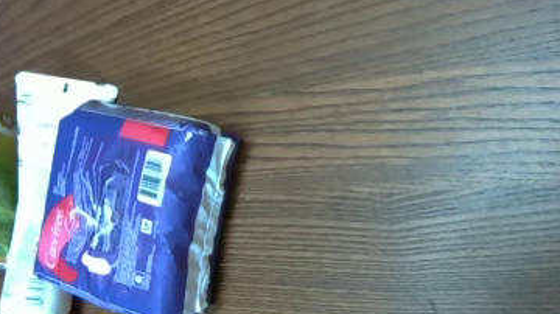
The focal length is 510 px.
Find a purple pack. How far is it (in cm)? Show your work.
Pixel: (143, 160)
Edge pixels: (116, 309), (153, 110)
Size in pixels = √((153 − 116)² + (309 − 110)²) = 202 px
Real size ≈ 13.0 cm
Distance from the camera = focal length × real size / size in pixels = 510 × 13.0 / 202 = 32.8 cm
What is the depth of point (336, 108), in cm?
33.2
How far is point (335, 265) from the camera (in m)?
0.326
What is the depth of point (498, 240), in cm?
29.0
